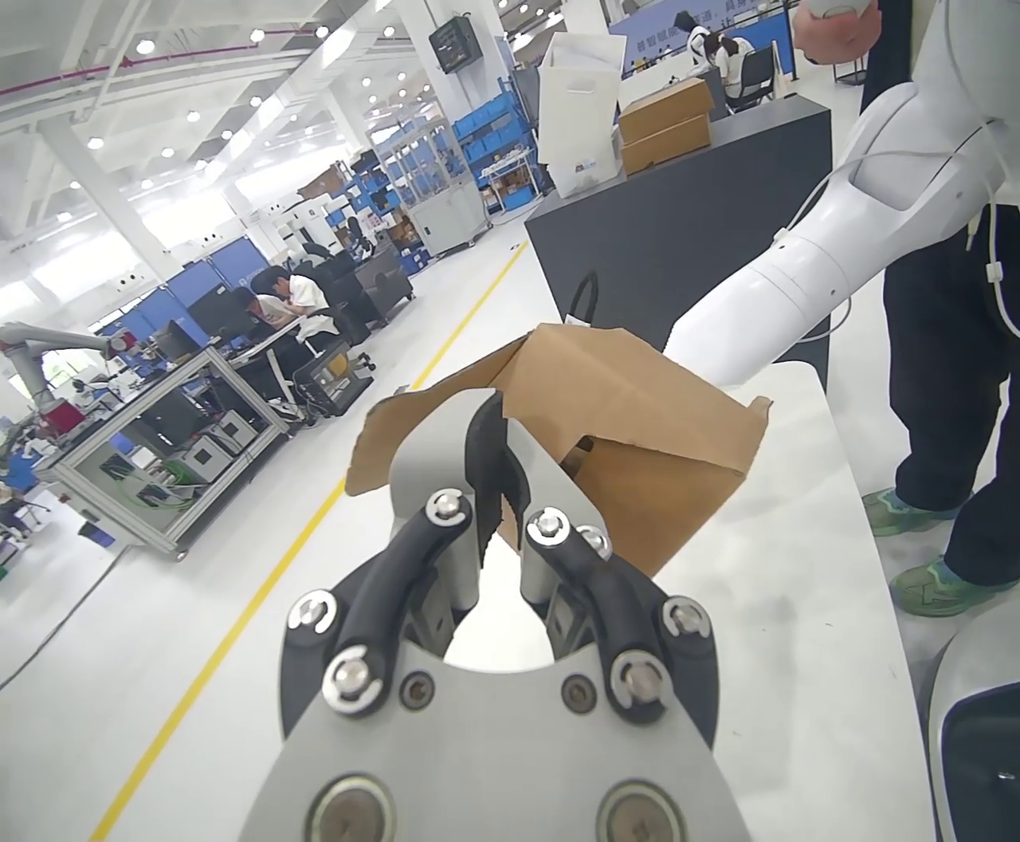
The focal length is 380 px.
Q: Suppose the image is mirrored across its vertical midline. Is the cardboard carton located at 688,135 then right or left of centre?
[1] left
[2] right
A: 1
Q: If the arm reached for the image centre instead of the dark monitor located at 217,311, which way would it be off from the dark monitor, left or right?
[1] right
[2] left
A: 1
